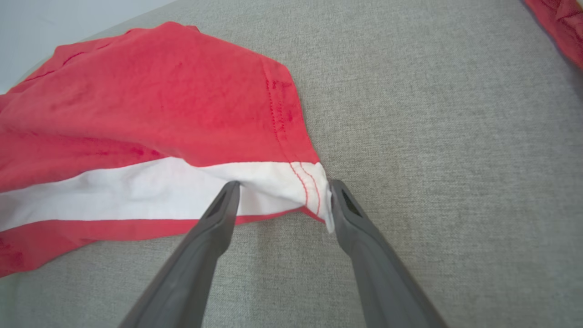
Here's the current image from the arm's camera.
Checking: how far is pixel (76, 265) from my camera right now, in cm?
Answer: 17.3 cm.
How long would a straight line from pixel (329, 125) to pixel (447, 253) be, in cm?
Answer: 9.5 cm.
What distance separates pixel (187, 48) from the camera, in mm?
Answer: 134 mm.
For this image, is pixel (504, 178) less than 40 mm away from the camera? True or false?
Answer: False.
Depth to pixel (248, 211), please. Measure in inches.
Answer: 4.9 in.
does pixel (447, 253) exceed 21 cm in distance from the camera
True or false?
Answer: False.
